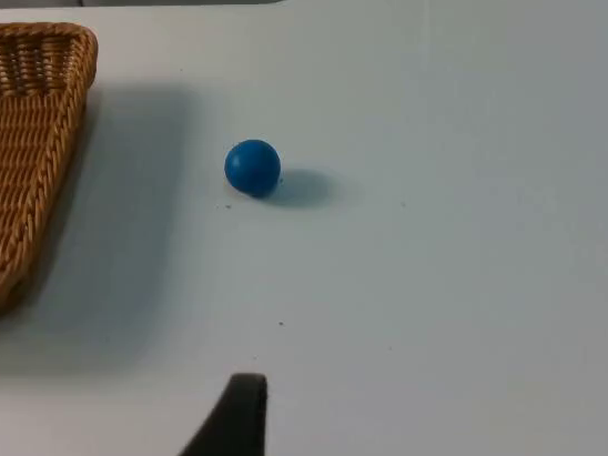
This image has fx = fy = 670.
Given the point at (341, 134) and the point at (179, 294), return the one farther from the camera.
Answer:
The point at (341, 134)
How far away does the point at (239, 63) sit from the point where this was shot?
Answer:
66.0 centimeters
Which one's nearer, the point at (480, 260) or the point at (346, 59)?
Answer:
The point at (480, 260)
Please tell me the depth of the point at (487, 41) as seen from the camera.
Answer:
66.7 centimeters
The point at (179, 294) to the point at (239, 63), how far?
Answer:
27.9 centimeters
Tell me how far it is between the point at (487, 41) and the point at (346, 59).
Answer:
13.8 centimeters
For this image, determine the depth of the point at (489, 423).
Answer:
40.0 centimeters
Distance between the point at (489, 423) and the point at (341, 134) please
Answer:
27.8 centimeters
